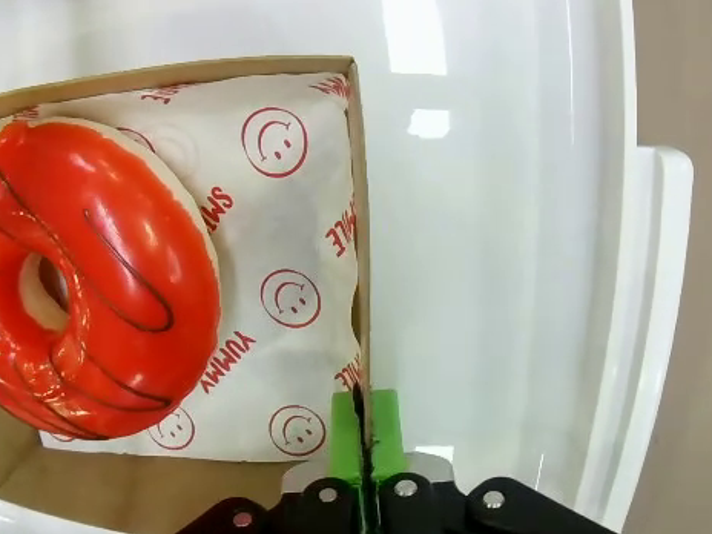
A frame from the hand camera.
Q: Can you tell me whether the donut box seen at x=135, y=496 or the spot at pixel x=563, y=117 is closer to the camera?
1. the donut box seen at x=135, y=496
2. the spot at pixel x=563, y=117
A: 2. the spot at pixel x=563, y=117
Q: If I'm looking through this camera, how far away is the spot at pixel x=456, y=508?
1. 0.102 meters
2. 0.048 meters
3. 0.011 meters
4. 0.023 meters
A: 1. 0.102 meters
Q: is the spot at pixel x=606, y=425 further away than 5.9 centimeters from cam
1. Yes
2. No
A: 1. Yes
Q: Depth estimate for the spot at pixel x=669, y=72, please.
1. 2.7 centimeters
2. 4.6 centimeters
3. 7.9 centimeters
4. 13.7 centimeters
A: 4. 13.7 centimeters
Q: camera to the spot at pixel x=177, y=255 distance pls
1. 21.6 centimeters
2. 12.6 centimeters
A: 2. 12.6 centimeters
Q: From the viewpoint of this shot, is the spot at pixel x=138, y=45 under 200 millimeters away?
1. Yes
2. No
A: 1. Yes
